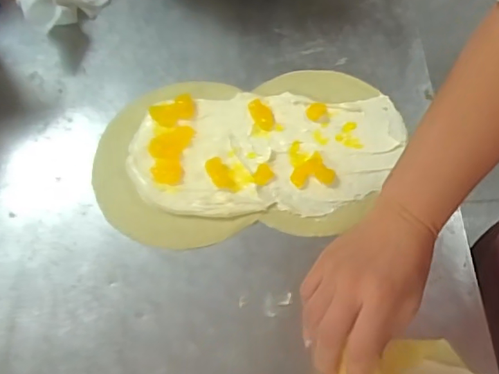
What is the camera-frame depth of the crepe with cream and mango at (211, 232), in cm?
48.5
